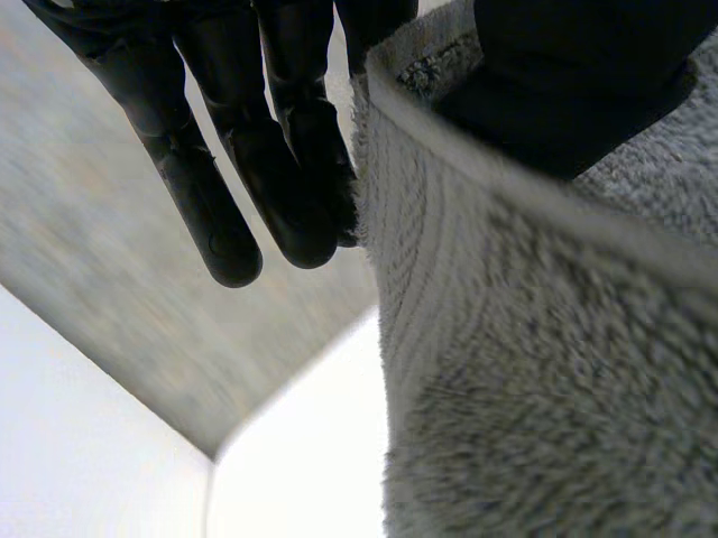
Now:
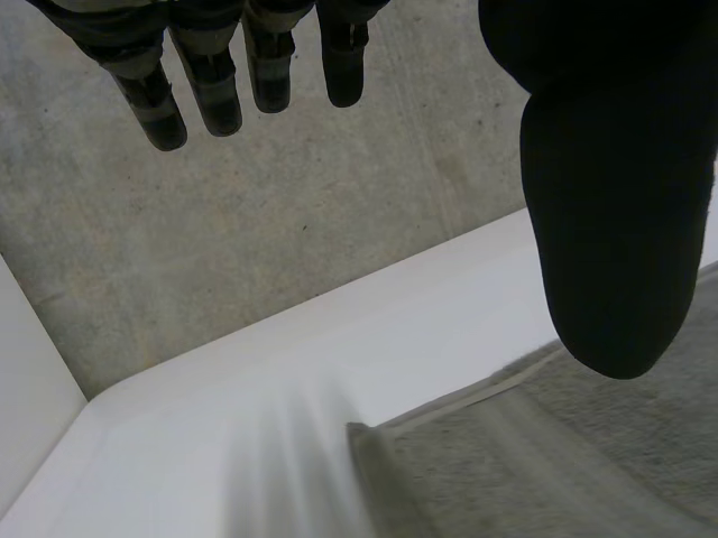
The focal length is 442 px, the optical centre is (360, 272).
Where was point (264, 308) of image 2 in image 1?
[327, 337]
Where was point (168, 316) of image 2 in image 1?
[251, 371]
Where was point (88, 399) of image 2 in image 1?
[211, 457]
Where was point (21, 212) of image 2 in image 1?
[104, 329]
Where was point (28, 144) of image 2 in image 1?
[88, 272]
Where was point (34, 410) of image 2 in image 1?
[181, 488]
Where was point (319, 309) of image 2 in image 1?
[377, 328]
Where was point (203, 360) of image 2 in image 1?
[295, 402]
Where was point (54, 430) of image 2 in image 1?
[201, 497]
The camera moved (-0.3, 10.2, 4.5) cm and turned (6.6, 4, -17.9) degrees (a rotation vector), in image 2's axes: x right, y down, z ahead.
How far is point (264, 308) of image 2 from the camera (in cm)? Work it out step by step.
Match in image 1: (327, 337)
Lens distortion: small
Corrected for the turn = (327, 337) rotated by (-6.6, -4, 17.9) degrees = (268, 371)
Parallax in y = 371 - 308 = 63 px
Pixels from centre = 371 - 272 = 99 px
Depth = (focal length × move down - pixels from centre × move ahead) / parallax = (442 × 10.2 - 99 × 4.5) / 63 = (4508.4 - 445.5) / 63 = 4062.9 / 63 = 64.5 cm
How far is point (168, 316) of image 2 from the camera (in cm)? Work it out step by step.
Match in image 1: (251, 371)
Lens distortion: small
Corrected for the turn = (251, 371) rotated by (-6.6, -4, 17.9) degrees = (180, 382)
Parallax in y = 382 - 316 = 66 px
Pixels from centre = 382 - 272 = 110 px
Depth = (focal length × move down - pixels from centre × move ahead) / parallax = (442 × 10.2 - 110 × 4.5) / 66 = (4508.4 - 495) / 66 = 4013.4 / 66 = 60.8 cm
